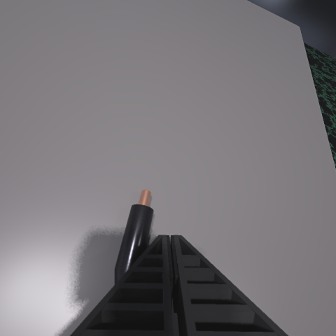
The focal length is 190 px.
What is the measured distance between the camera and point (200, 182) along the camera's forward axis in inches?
5.06

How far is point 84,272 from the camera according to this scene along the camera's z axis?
0.083 m

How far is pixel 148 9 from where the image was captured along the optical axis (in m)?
0.241

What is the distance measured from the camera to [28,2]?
174 mm

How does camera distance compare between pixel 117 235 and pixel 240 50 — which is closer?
pixel 117 235

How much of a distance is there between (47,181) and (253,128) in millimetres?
170

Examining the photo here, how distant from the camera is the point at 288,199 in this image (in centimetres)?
14.5

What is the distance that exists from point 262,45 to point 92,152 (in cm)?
31.3

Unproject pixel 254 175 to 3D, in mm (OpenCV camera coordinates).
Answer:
(67, 6, 147)

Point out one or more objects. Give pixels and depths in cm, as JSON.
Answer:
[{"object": "plug", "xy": [135, 235], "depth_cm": 8.6}]

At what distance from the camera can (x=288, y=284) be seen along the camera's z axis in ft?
0.364

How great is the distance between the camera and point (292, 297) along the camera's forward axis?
4.24 inches

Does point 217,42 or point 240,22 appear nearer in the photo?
point 217,42

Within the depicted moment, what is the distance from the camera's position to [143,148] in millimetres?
128

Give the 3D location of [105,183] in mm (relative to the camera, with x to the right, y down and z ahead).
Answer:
(-37, 9, 107)

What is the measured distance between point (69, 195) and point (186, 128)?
0.097m

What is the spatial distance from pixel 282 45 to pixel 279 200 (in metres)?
0.309
